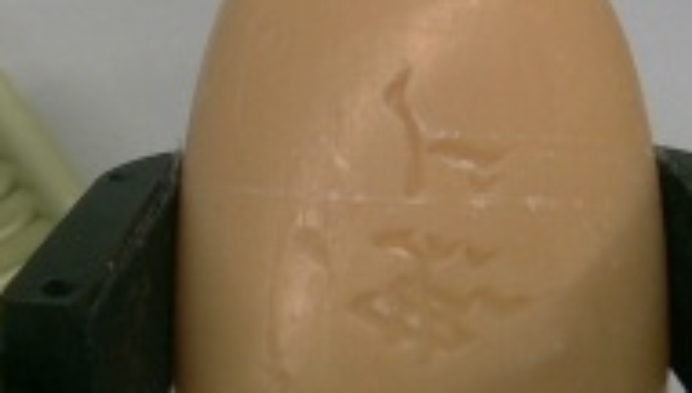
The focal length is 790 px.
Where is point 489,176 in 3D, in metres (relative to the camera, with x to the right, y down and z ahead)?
(0.014, -0.002, 0.078)

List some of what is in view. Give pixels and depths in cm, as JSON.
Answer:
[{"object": "soap bar", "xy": [420, 252], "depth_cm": 7.6}]

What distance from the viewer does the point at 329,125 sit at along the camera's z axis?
7.9 cm

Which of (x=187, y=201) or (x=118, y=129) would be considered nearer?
(x=187, y=201)

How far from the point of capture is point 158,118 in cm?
20.3

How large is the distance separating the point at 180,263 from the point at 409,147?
0.028 m

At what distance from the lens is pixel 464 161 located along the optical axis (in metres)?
0.078

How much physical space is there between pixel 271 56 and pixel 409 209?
0.073 feet

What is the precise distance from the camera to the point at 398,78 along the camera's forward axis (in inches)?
3.13

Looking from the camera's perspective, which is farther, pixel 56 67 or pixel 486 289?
pixel 56 67

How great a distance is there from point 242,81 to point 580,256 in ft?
0.128

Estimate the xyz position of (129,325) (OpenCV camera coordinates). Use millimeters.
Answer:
(-20, 12, 74)

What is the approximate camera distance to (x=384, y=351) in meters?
0.074

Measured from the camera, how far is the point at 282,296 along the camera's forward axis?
7.7cm

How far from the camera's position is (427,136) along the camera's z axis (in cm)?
7.8

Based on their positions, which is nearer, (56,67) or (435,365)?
(435,365)

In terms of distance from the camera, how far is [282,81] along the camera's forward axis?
0.268 ft
